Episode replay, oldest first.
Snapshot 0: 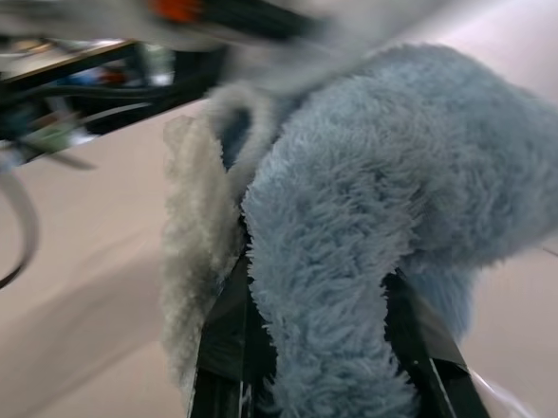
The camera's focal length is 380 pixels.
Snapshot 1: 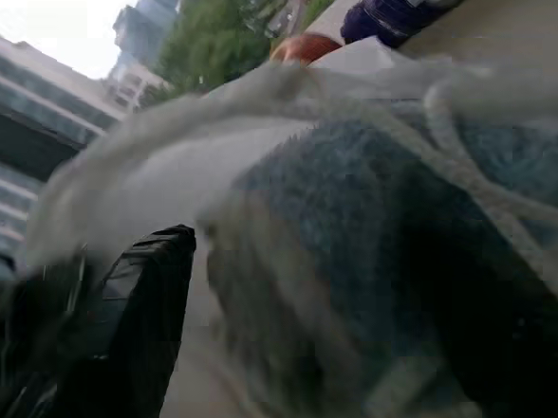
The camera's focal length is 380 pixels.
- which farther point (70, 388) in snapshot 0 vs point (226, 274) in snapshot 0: point (70, 388) in snapshot 0
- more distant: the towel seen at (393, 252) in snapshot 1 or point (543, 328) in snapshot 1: the towel seen at (393, 252) in snapshot 1
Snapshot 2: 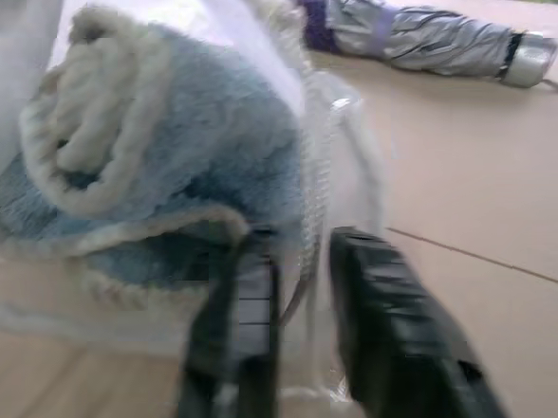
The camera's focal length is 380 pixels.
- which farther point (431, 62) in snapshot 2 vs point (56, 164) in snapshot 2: point (431, 62) in snapshot 2
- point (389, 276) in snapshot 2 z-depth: 71mm
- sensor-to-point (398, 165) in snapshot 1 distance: 84mm
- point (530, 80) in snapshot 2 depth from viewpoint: 269mm
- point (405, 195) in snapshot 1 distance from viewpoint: 83mm
